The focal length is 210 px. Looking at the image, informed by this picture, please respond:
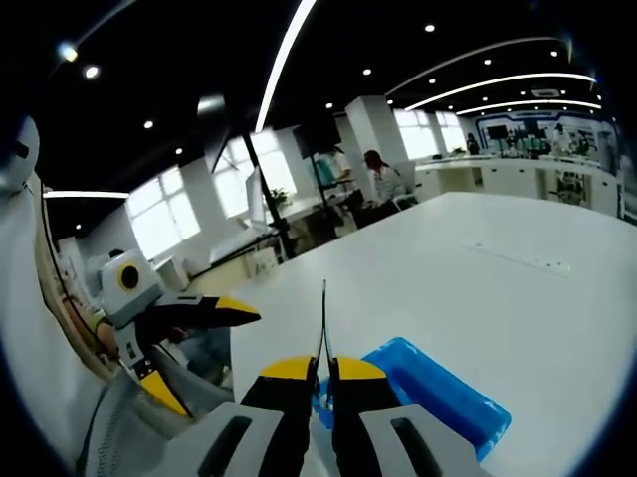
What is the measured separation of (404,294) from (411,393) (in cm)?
20.7

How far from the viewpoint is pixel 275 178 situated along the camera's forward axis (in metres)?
4.021

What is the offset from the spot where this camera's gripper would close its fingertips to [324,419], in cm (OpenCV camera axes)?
(0.0, 9.2, 2.6)

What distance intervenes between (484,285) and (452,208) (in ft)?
1.813

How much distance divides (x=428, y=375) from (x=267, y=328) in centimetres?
32.3

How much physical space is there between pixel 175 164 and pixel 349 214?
361.3 cm

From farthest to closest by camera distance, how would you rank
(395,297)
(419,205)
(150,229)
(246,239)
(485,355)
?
(150,229)
(419,205)
(246,239)
(395,297)
(485,355)

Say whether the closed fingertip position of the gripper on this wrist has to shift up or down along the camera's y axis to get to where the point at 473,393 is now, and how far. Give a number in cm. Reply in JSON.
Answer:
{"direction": "down", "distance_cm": 5.7}

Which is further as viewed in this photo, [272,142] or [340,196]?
[272,142]

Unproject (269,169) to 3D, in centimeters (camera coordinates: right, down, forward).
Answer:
(-105.4, -174.3, 394.4)

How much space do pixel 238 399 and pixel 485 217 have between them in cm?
81.2

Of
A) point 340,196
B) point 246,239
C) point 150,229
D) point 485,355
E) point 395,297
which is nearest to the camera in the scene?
point 485,355

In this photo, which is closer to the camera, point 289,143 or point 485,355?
point 485,355

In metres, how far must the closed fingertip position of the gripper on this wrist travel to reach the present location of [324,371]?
0.173

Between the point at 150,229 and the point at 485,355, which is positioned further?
the point at 150,229

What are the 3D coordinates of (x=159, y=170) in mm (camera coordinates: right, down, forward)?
(-3287, -1728, 3098)

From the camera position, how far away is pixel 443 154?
15.263 feet

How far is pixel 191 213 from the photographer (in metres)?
3.580

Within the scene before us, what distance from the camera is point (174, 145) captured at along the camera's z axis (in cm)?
281.6

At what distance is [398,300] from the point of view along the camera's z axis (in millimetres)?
357

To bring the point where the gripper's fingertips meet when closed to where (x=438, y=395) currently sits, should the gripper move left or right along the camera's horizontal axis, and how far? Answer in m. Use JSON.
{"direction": "right", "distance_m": 0.119}

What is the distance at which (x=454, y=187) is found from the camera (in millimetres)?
2629

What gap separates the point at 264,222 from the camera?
74.5 centimetres

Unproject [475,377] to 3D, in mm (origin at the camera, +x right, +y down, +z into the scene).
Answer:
(180, 143, 165)

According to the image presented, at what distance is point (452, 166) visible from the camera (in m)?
2.436

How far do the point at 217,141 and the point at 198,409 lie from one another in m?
0.830

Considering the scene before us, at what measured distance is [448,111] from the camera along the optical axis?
4.539 meters
